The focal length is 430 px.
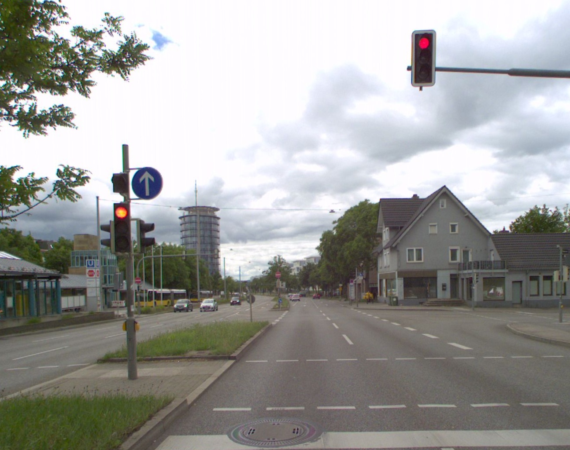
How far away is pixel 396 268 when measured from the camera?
1729 inches

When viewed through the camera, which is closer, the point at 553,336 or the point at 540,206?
the point at 553,336

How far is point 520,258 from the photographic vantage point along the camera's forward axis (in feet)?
129

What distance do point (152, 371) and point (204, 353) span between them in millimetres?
1834

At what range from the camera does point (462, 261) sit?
4280 centimetres

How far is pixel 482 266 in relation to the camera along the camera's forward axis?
38441 millimetres

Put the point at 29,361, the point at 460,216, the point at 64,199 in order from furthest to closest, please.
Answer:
the point at 460,216
the point at 29,361
the point at 64,199

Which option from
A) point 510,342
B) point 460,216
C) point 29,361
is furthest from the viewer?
point 460,216

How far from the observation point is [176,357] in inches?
381

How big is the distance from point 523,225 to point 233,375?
5290 centimetres

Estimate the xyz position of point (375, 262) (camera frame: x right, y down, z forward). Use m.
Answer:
(12.93, 5.42, 60.00)

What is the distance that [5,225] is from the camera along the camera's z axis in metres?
3.75

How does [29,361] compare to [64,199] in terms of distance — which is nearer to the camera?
[64,199]

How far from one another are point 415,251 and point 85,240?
2000 inches

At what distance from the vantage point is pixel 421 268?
141 feet

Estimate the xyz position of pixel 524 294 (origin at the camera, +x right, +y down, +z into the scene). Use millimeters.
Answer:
(22244, 6412, 38191)

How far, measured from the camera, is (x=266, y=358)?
32.3 feet

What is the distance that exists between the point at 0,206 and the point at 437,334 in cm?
1418

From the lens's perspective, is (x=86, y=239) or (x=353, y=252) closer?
(x=353, y=252)

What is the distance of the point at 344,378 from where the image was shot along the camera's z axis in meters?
7.40

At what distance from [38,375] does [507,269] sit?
39066 millimetres

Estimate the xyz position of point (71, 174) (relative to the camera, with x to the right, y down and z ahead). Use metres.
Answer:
(-1.84, -0.40, 3.90)

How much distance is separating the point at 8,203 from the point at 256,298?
1659 cm
